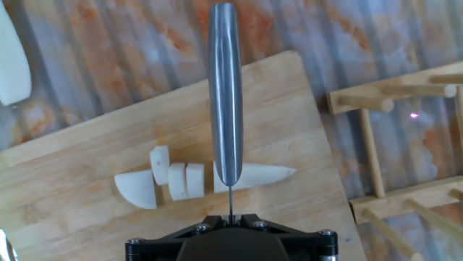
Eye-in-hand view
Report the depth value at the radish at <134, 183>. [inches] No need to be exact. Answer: approx. 12 inches
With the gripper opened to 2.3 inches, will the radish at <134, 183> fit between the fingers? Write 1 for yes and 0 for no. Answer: 1
